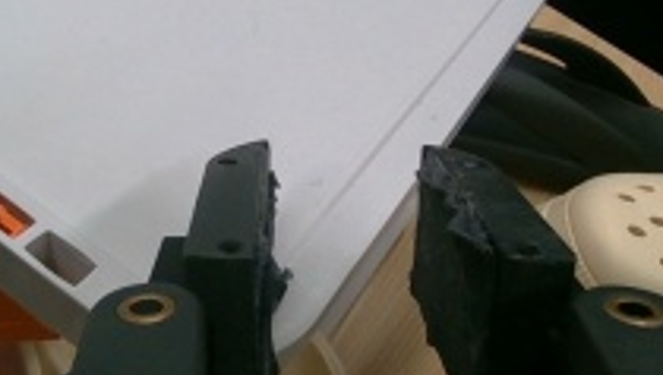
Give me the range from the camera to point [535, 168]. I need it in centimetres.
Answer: 40.2
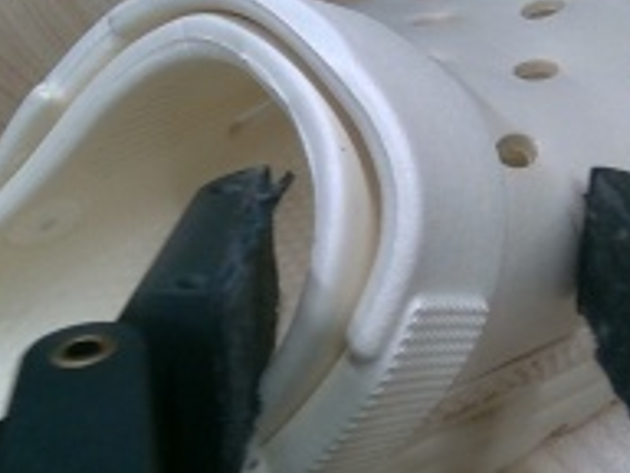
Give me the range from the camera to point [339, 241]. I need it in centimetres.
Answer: 8.1
